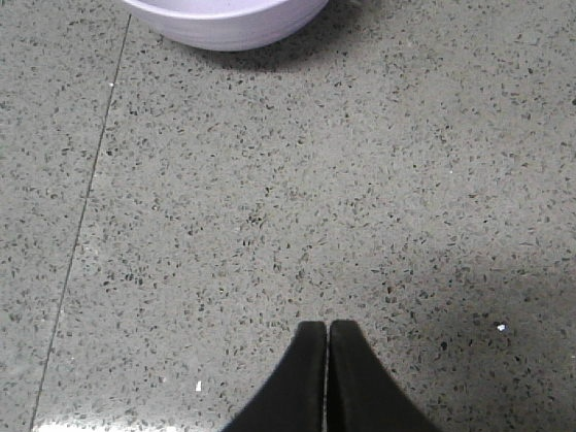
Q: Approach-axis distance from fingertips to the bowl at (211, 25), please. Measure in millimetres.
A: The bowl at (211, 25): 132mm.
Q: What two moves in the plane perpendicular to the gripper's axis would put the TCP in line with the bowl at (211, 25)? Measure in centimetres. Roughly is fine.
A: Go 5cm left and 7cm up.
